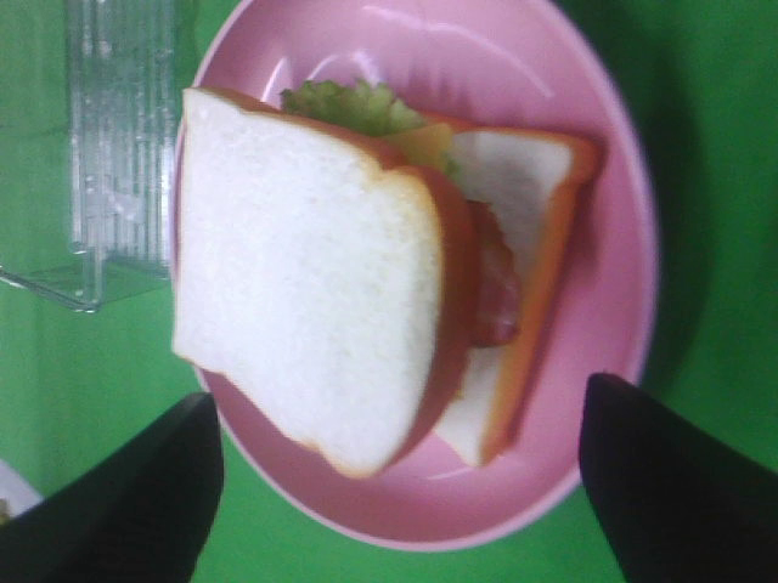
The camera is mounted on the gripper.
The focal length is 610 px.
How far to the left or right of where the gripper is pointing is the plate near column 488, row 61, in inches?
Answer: 1.2 right
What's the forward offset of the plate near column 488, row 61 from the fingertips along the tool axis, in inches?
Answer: 4.5
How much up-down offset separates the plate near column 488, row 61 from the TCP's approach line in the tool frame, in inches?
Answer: 2.8 up
